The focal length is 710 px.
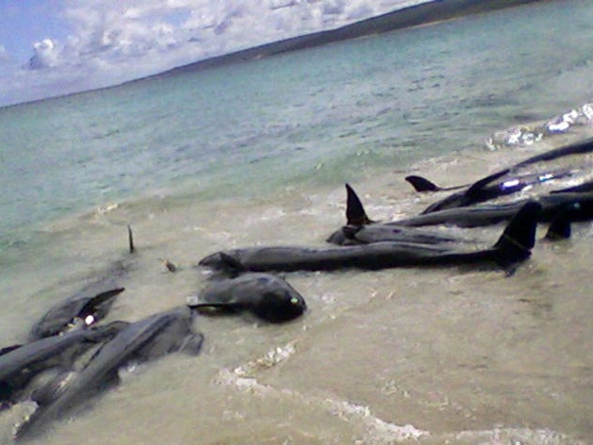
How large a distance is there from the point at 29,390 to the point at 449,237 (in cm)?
522

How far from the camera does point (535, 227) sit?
26.5 ft

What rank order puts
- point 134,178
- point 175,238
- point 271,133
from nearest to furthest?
1. point 175,238
2. point 134,178
3. point 271,133

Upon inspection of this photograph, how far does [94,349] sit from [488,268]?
446 cm

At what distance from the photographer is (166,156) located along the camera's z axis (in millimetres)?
28466

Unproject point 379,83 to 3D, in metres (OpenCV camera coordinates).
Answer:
(5.35, -8.97, 45.42)

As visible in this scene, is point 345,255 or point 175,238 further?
point 175,238

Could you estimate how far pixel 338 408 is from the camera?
543cm

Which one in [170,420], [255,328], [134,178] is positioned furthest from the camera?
[134,178]

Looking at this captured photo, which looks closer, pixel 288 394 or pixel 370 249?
pixel 288 394

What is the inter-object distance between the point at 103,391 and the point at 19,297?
5.63 m

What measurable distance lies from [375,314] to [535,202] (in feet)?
7.37

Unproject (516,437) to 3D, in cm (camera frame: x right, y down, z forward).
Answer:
(140, 138, 448)

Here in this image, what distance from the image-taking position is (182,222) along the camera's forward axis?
1503cm

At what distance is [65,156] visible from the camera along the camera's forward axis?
3809 centimetres

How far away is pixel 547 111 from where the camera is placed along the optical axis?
21243 millimetres

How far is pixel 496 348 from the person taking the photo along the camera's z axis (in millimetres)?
5925

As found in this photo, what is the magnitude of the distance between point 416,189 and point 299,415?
843 centimetres

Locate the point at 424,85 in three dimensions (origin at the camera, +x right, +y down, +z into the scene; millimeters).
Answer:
(6818, -7294, 37390)

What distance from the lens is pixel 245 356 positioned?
22.8ft

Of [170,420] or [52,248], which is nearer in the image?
[170,420]

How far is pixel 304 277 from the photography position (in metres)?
8.98

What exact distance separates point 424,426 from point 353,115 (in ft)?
85.7
